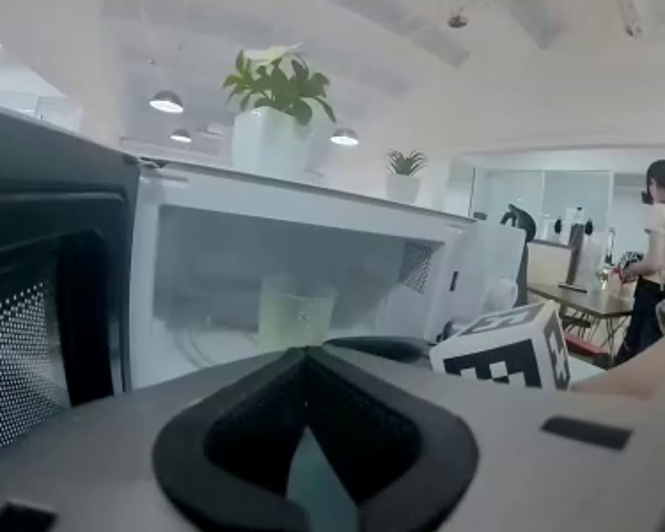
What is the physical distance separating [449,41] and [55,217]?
14.454 ft

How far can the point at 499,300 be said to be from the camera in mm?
301

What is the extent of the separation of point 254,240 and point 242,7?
3.92 m

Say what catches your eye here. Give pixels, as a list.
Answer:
- cup [298,311]
- person [664,231]

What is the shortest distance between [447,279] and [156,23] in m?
4.75

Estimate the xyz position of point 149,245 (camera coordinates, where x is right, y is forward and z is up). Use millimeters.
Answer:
(-128, 164, 10)

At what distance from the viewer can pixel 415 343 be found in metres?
0.25

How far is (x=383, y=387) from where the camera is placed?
0.262 ft

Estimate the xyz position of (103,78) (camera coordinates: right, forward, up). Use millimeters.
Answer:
(-3936, 2892, 3077)

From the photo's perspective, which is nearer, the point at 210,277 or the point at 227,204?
the point at 227,204

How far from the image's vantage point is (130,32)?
7.741 ft

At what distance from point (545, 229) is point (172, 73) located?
6896mm

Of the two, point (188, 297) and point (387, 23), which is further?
point (387, 23)

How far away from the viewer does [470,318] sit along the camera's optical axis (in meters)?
0.31

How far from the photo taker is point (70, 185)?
6.9 centimetres

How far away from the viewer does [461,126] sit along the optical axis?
3.62 meters

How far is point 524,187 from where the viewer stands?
13.337ft

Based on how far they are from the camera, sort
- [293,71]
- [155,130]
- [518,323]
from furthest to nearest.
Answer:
[155,130] > [293,71] > [518,323]
